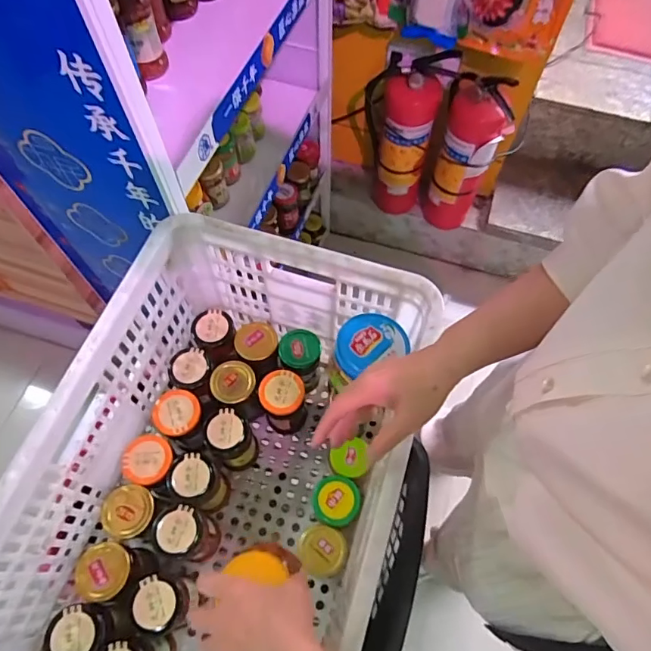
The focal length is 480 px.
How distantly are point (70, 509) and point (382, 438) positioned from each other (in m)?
0.398

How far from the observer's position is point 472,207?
1364mm

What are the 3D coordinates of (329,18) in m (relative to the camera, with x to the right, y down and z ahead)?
(0.008, -0.590, 0.927)

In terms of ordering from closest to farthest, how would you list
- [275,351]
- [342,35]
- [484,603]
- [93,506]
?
[484,603], [93,506], [275,351], [342,35]

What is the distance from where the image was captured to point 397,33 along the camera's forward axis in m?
1.059

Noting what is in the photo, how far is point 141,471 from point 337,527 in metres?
0.274

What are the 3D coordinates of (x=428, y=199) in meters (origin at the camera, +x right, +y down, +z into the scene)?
(0.293, -0.360, 1.376)

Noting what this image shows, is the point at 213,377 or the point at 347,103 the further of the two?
the point at 347,103

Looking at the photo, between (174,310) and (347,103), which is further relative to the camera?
(347,103)

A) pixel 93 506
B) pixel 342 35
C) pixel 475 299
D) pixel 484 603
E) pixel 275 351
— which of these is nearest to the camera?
pixel 484 603

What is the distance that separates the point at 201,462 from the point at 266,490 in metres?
0.154

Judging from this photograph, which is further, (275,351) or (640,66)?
(640,66)

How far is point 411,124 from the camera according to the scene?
1103 mm

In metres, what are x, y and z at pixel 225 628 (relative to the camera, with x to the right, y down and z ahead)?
(-0.083, 0.254, 0.403)

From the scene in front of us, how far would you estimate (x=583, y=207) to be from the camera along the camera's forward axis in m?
0.391

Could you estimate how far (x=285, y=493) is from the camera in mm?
758

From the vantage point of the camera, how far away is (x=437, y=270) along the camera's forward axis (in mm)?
1542

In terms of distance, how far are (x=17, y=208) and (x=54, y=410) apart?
1.413 feet

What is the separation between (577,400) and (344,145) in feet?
4.976

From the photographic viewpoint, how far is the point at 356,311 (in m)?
0.668

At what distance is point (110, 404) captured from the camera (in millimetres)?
598

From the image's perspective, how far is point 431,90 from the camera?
105.5cm

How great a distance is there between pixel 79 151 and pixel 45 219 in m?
0.251
